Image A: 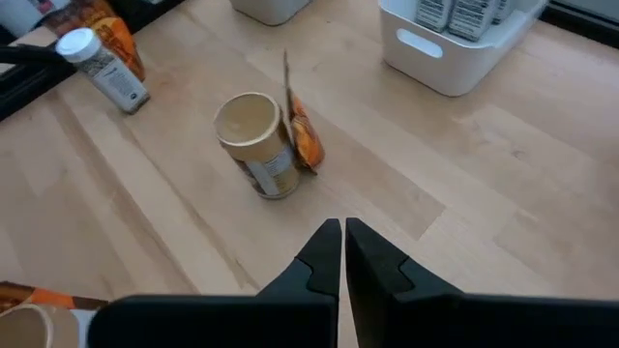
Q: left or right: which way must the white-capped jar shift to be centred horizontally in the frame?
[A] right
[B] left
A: A
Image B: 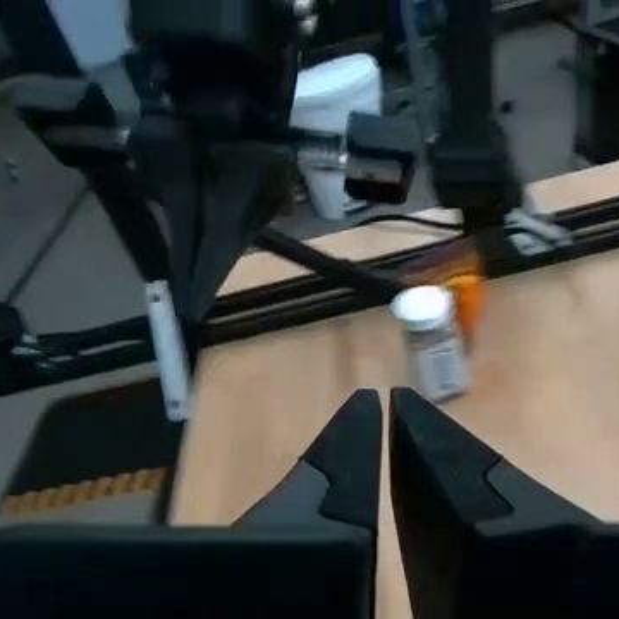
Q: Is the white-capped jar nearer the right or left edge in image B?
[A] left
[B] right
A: B
